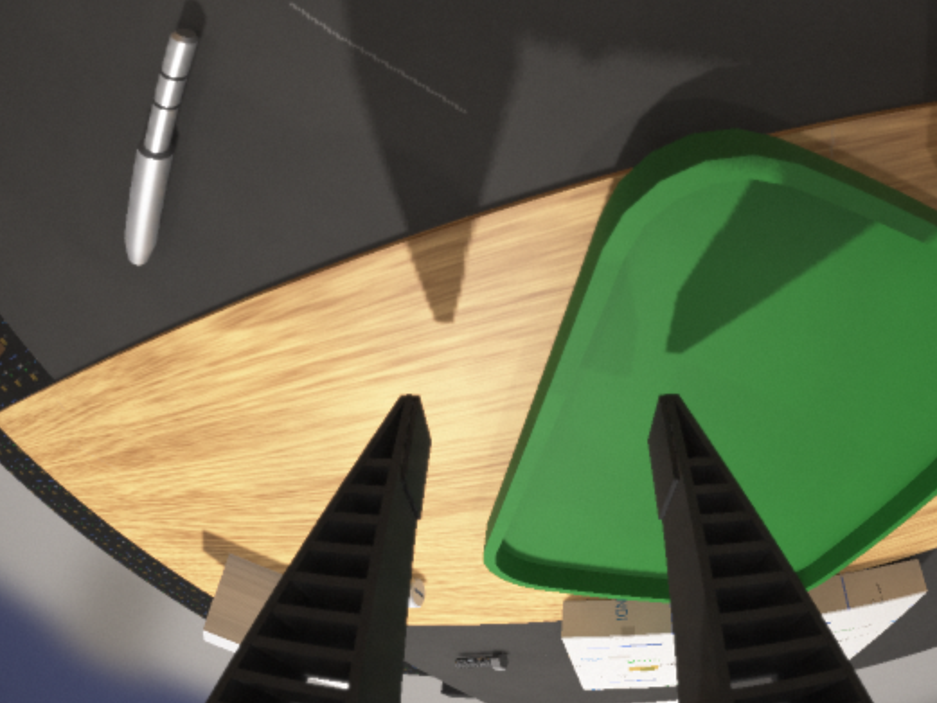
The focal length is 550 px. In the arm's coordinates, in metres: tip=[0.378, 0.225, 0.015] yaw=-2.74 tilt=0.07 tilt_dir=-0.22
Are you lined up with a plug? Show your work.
Plug: pixel (157, 150)
Where the gripper would land: (544, 352)
Offset right in the image ≈ -0.086 m
Offset up in the image ≈ 0.064 m
Image right, in the arm's axes = (cos(yaw), sin(yaw)) = (cos(-2.74), sin(-2.74)) = (-0.920, -0.391)
Image up, in the arm's axes = (-sin(yaw), cos(yaw)) = (0.391, -0.920)
Move = offset right × image right + offset up × image up = -0.086 × (-0.920, -0.391) + 0.064 × (0.391, -0.920) = (0.104, -0.025) m
Target = tip + move = (0.378, 0.225) + (0.104, -0.025) = (0.482, 0.200) m
Distance to move = √(0.104² + (-0.025)²) = 0.107 m
Lined up (within 0.02 m)? 0.107 ≥ 0.02, so no
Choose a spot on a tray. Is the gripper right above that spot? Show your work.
Tray: pixel (770, 364)
Where the gripper would land: (544, 352)
Offset right in the image ≈ 0.059 m
Offset up in the image ≈ 0.002 m
Image right, in the arm's axes = (cos(yaw), sin(yaw)) = (cos(-2.74), sin(-2.74)) = (-0.920, -0.391)
Image up, in the arm's axes = (-sin(yaw), cos(yaw)) = (0.391, -0.920)
Move = offset right × image right + offset up × image up = 0.059 × (-0.920, -0.391) + 0.002 × (0.391, -0.920) = (-0.053, -0.025) m
Target = tip + move = (0.378, 0.225) + (-0.053, -0.025) = (0.325, 0.200) m
Distance to move = √((-0.053)² + (-0.025)²) = 0.059 m
Lined up (within 0.02 m)? 0.059 ≥ 0.02, so no
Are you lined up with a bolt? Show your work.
Bolt: pixel (484, 660)
Where the gripper would land: (544, 352)
Offset right in the image ≈ -0.041 m
Offset up in the image ≈ -0.301 m
Image right, in the arm's axes = (cos(yaw), sin(yaw)) = (cos(-2.74), sin(-2.74)) = (-0.920, -0.391)
Image up, in the arm's axes = (-sin(yaw), cos(yaw)) = (0.391, -0.920)
Move = offset right × image right + offset up × image up = -0.041 × (-0.920, -0.391) + (-0.301) × (0.391, -0.920) = (-0.080, 0.293) m
Target = tip + move = (0.378, 0.225) + (-0.080, 0.293) = (0.298, 0.518) m
Distance to move = √((-0.080)² + 0.293²) = 0.304 m
Lined up (within 0.02 m)? 0.304 ≥ 0.02, so no
